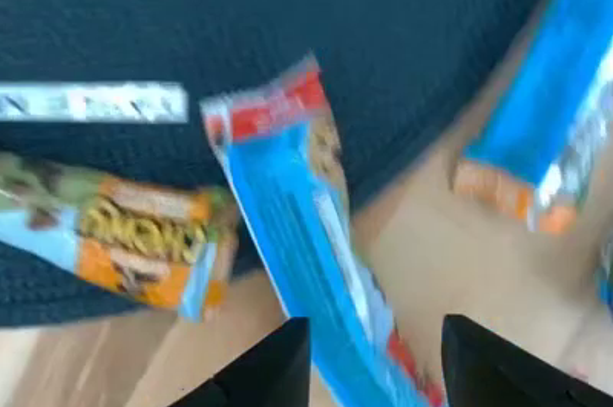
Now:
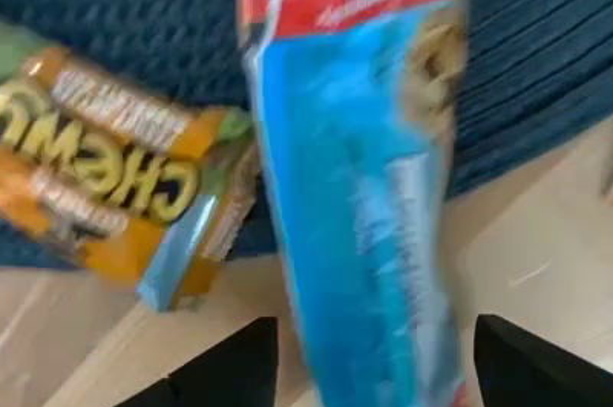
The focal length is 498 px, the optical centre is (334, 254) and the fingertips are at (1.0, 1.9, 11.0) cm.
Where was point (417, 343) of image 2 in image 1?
[353, 299]
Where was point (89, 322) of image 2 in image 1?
[142, 346]
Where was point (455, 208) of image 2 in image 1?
[360, 217]
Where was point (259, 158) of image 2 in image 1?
[240, 213]
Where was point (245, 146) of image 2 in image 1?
[229, 208]
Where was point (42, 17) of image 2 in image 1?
[88, 159]
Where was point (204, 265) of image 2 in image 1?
[216, 286]
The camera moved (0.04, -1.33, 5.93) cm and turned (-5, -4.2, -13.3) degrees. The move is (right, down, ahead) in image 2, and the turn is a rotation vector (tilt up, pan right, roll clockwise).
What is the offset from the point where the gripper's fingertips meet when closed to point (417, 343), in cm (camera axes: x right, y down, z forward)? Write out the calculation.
In image 1: (353, 299)
Lens distortion: small
Without the rotation = (353, 299) rotated by (5, 4.2, 13.3) degrees = (383, 263)
Disparity in y = 263 - 343 = -80 px
Pixels from centre = 263 - 254 = 9 px
Depth = (focal length * move down - pixels from centre * move ahead) / disparity = (498 * (-1.33) - 9 * 5.93) / (-80) = (-662.34 - 53.37) / (-80) = -715.71 / (-80) = 8.9 cm
Right of the camera = (x - centre x) * depth / focal length = (417 - 334) * 8.9 / 498 = 1.5 cm
Down from the camera = (y - centre y) * depth / focal length = (343 - 254) * 8.9 / 498 = 1.6 cm
Offset = (right, down, depth) - fingertips = (1.5, 1.6, 8.9) - (1.0, 1.9, 11.0) = (0.5, -0.3, -2.1) cm
Between the fingers? yes
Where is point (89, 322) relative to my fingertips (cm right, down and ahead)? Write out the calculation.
In image 1: (142, 346)
Lens distortion: small
Without the rotation = (142, 346) rotated by (5, 4.2, 13.3) degrees = (174, 260)
Disparity in x = 174 - 89 = 85 px
Pixels from centre = 174 - 334 = -160 px
Depth = (focal length * move right - pixels from centre * move ahead) / disparity = (498 * 0.04 - (-160) * 5.93) / 85 = (19.92 - (-948.8)) / 85 = 968.72 / 85 = 11.4 cm
Right of the camera = (x - centre x) * depth / focal length = (89 - 334) * 11.4 / 498 = -5.6 cm
Down from the camera = (y - centre y) * depth / focal length = (322 - 254) * 11.4 / 498 = 1.6 cm
Offset = (right, down, depth) - fingertips = (-5.6, 1.6, 11.4) - (1.0, 1.9, 11.0) = (-6.6, -0.3, 0.4) cm
Between the fingers? no
